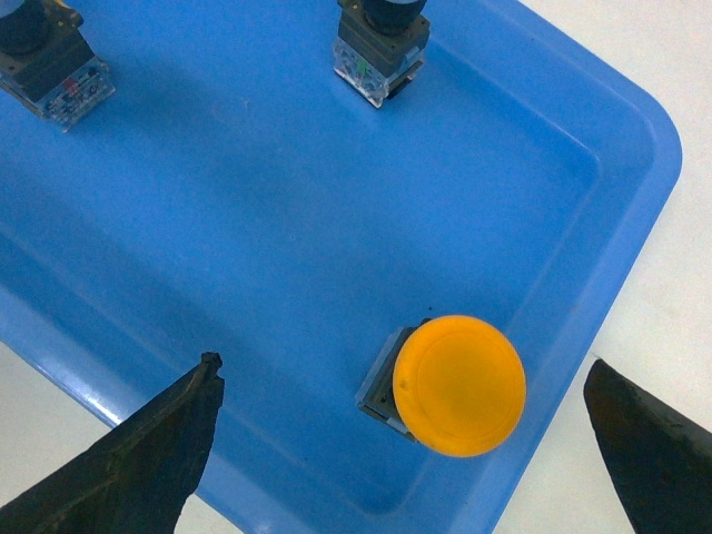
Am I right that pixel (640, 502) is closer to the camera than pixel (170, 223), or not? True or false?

true

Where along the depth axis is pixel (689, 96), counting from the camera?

approx. 0.258 m

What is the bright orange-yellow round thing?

The round top of what looks like a push button

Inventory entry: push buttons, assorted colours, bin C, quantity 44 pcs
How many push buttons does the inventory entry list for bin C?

44 pcs

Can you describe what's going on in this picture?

A blue plastic tray sits on a pale surface, holding a few small parts with round tops and dark, boxy bases. One has a bright orange-yellow top, while two near the upper edge of the picture are dark. Two black gripper fingers reach in from the lower left and right.

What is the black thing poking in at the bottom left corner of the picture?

A gripper finger

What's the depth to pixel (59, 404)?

approx. 0.170 m

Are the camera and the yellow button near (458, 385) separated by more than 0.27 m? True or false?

false

